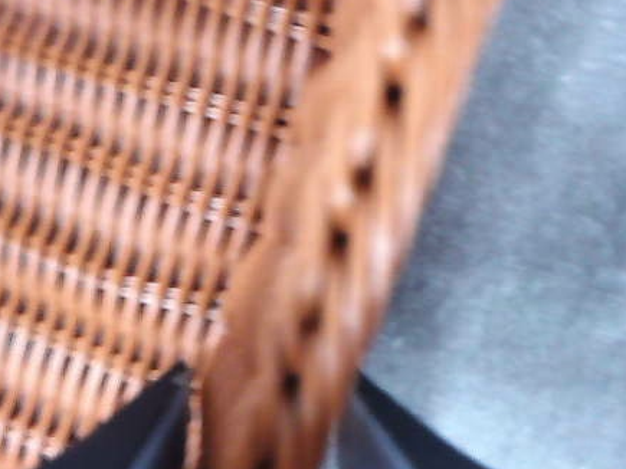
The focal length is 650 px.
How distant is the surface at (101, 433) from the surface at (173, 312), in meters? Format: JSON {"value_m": 0.053}
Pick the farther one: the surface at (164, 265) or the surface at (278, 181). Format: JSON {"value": "surface at (164, 265)"}
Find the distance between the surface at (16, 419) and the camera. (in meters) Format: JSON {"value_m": 0.152}
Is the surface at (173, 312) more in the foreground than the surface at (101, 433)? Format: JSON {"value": false}
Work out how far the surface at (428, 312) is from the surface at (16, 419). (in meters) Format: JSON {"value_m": 0.101}
